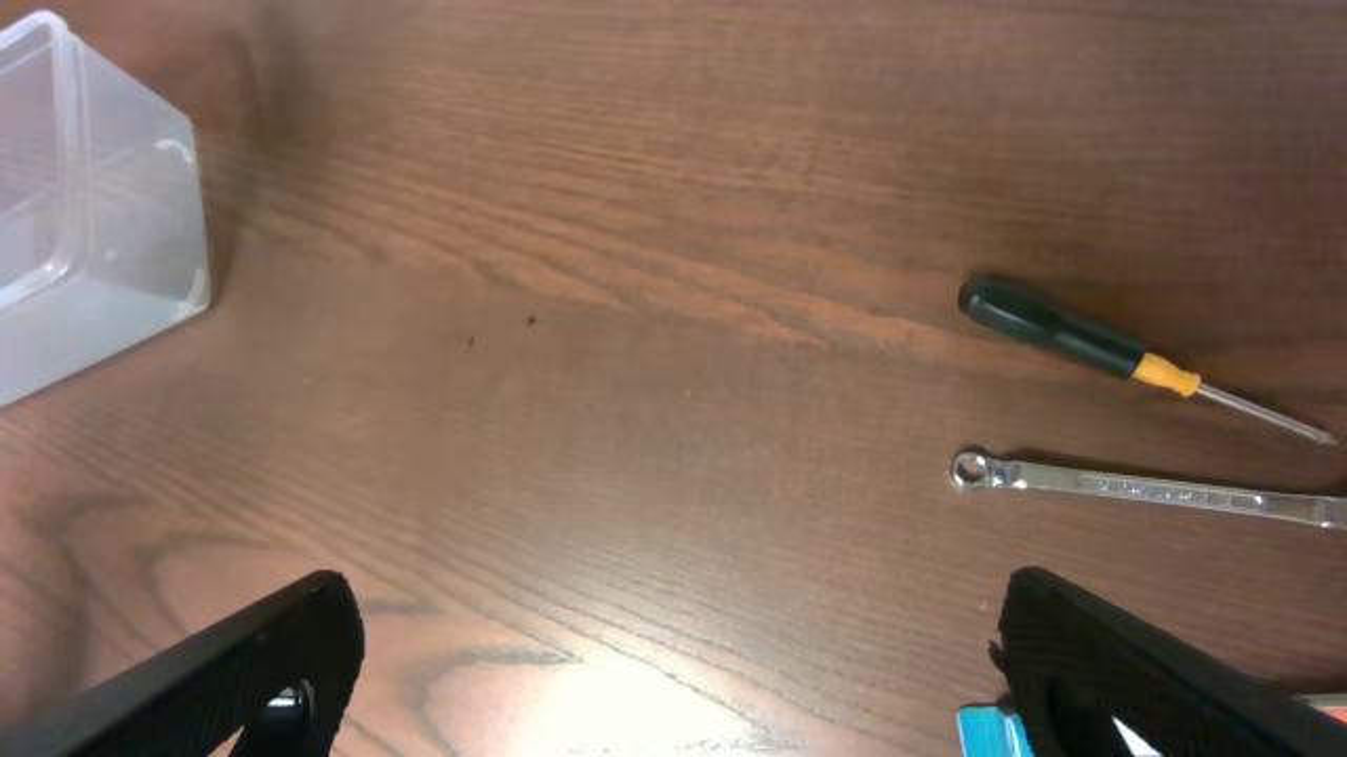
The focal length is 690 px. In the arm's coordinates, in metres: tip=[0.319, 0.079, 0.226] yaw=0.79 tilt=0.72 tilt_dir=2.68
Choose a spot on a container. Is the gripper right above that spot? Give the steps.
Container: pixel (106, 270)
Spot straight below the gripper: (807, 574)
Offset right in the image ≈ -0.371 m
Offset up in the image ≈ 0.160 m
Image right, in the arm's axes = (cos(yaw), sin(yaw)) = (cos(0.79), sin(0.79)) = (0.704, 0.710)
Image up, in the arm's axes = (-sin(yaw), cos(yaw)) = (-0.710, 0.704)
Move = offset right · image right + offset up · image up = -0.371 · (0.704, 0.710) + 0.160 · (-0.710, 0.704) = (-0.375, -0.151) m
New position = tip + move = (0.319, 0.079) + (-0.375, -0.151) = (-0.056, -0.072) m
Length of the move = √((-0.375)² + (-0.151)²) = 0.404 m
Lined up (within 0.02 m)? 0.404 ≥ 0.02, so no
